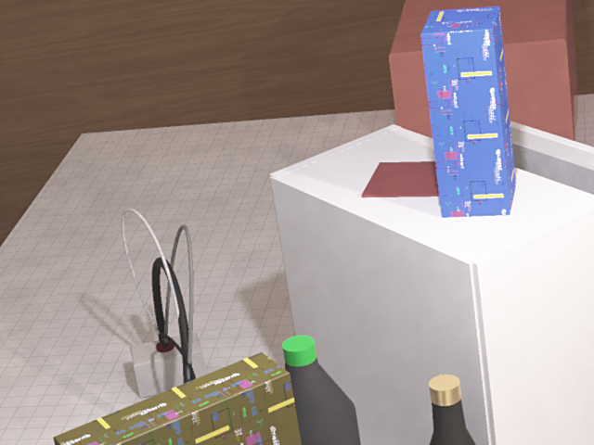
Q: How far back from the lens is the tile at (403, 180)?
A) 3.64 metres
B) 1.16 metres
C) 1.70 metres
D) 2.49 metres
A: C)
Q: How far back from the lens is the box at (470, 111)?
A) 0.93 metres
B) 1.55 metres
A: B)
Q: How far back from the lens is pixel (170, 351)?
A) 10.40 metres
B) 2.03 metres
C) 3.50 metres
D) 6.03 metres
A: B)
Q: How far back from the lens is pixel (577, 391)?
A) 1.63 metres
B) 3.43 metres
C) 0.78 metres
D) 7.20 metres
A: A)
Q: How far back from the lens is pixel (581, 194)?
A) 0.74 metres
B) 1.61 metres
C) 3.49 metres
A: B)
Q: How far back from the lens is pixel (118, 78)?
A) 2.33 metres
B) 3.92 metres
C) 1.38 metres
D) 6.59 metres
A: B)
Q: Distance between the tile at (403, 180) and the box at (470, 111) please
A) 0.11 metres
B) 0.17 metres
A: B)
